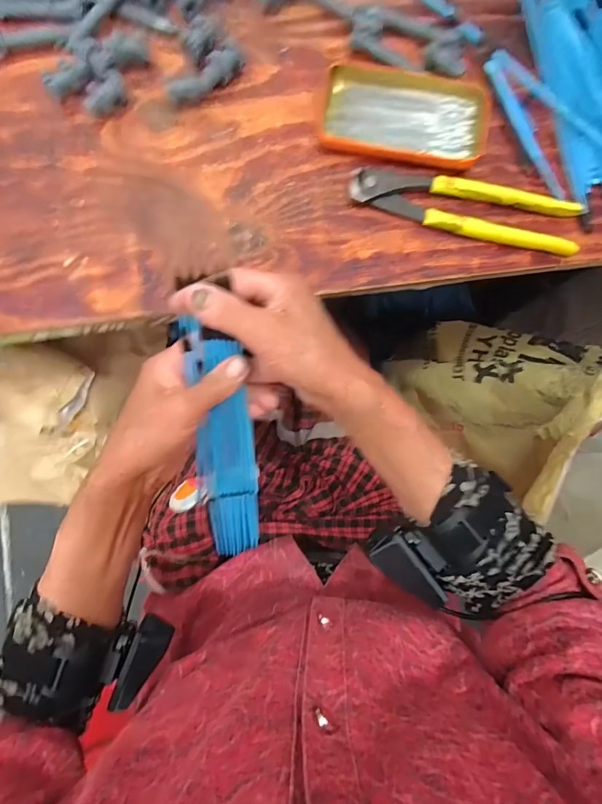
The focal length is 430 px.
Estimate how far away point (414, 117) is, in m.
0.373
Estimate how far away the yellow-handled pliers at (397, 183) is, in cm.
37.3
